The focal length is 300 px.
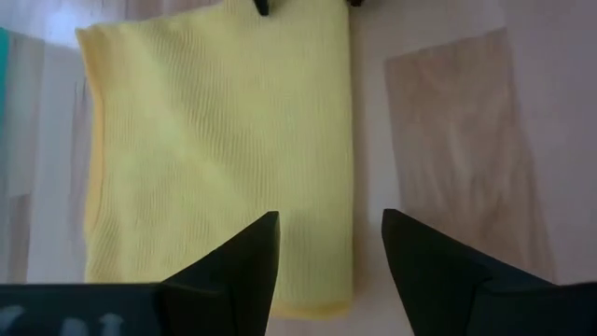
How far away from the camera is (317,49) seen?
13.5 cm

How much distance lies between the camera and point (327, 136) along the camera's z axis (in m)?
0.13

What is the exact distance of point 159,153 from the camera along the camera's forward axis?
6.19 inches

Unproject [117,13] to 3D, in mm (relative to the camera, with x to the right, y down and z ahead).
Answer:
(-130, -111, 210)

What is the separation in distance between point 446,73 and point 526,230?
65 millimetres

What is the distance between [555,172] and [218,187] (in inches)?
5.19

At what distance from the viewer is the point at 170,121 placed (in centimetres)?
15.3

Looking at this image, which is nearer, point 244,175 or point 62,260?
point 244,175

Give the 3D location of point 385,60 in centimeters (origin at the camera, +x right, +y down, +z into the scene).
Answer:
(3.7, -4.8, 13.1)

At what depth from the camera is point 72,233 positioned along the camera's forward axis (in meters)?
0.20

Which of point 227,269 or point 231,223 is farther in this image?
point 231,223

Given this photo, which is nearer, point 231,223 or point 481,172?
point 481,172

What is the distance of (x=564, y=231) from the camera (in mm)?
100

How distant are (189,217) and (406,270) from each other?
0.10 metres

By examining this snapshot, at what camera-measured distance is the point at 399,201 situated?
0.400 feet

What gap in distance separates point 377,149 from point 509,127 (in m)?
0.05

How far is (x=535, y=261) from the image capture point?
0.335ft

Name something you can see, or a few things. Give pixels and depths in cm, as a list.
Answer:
- folded yellow microfiber towel [219,140]: 14.2 cm
